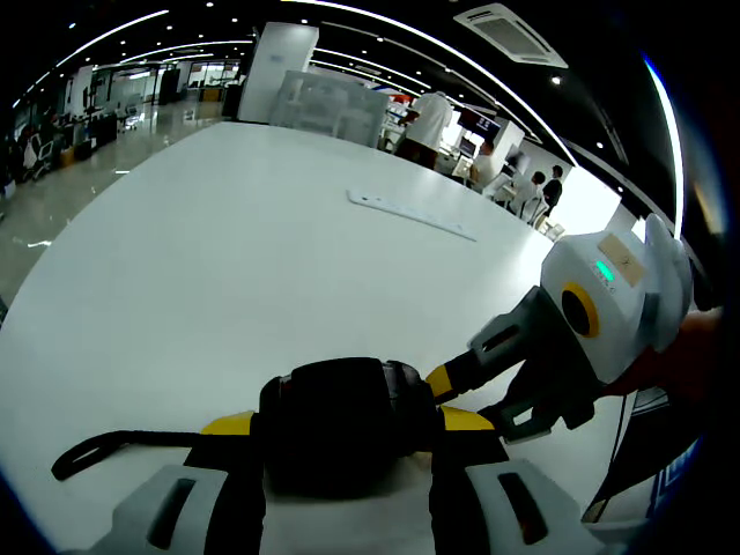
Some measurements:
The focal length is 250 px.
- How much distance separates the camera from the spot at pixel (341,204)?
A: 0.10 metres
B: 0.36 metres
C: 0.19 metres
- B
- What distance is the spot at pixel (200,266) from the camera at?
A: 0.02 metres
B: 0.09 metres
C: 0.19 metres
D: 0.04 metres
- C
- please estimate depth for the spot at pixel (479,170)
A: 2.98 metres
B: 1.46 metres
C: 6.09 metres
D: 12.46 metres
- A
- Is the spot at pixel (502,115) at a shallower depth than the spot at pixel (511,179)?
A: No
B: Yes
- A
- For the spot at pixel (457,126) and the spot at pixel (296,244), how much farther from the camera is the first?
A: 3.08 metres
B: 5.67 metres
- A
